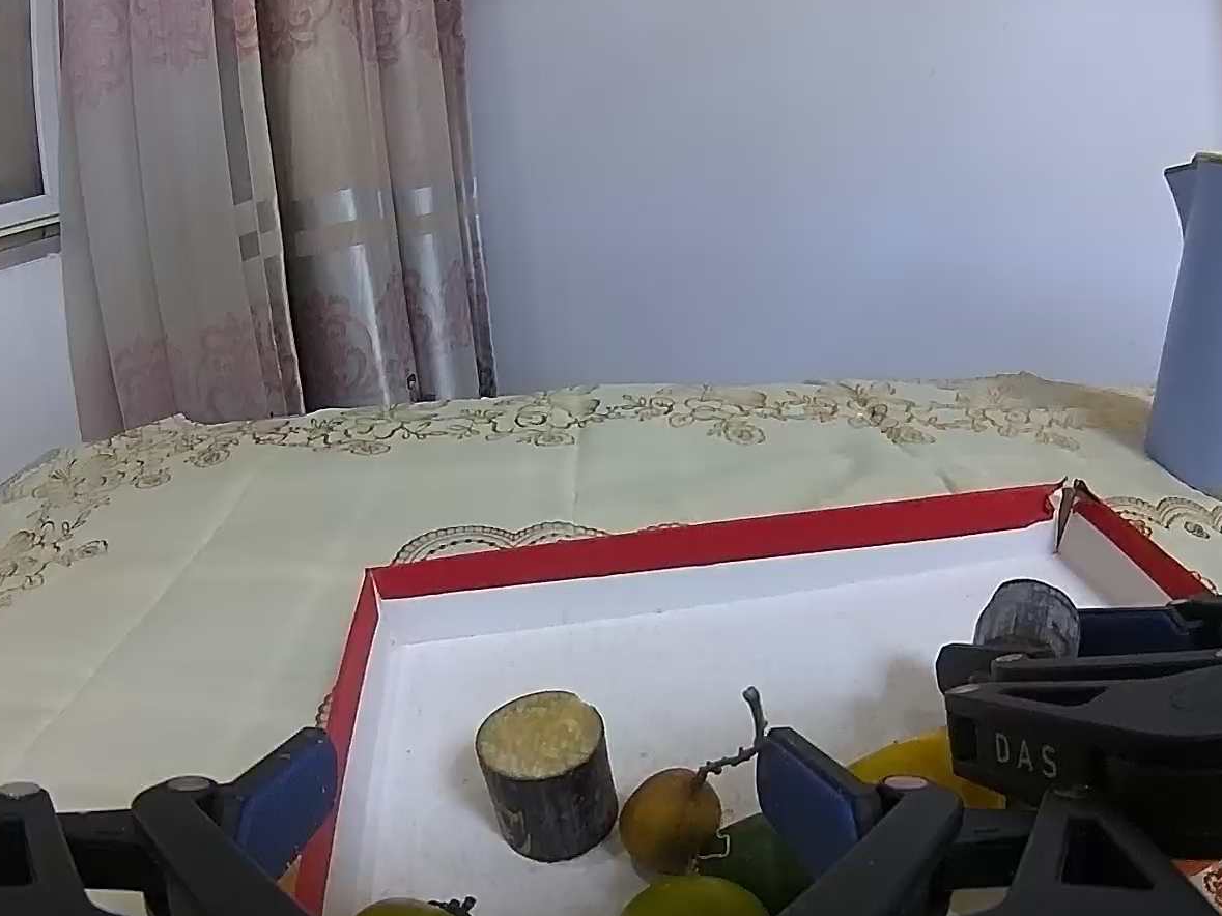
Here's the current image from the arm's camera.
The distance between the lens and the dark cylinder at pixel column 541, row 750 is 194 mm.
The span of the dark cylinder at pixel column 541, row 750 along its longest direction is 46 mm.
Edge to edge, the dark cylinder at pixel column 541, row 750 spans 32 mm.
